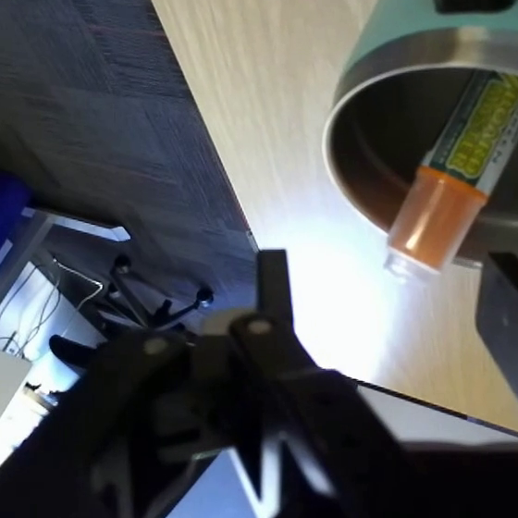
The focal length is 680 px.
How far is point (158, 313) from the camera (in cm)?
298.2
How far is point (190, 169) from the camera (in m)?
1.99
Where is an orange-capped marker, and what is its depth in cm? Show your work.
Location: (462, 167)
Edges: (425, 157), (490, 191)
Span in the image = √((490 − 425)² + (191 − 157)²) = 73 px
True span ≈ 2.1 cm
Distance from the camera = focal length × true span ÷ span in the image = 680 × 2.1 ÷ 73 = 19.6 cm
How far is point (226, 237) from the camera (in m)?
2.27
